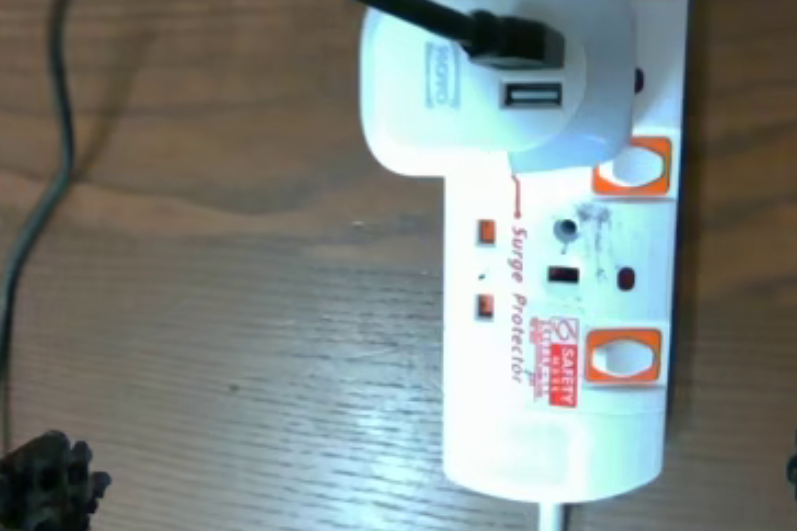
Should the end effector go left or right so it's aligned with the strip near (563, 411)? right
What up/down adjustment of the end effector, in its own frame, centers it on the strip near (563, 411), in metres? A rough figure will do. down: 0.07m
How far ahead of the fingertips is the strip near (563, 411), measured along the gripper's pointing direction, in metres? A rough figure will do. 0.09m
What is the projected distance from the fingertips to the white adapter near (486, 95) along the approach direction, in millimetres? 95mm
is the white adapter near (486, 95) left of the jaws nope
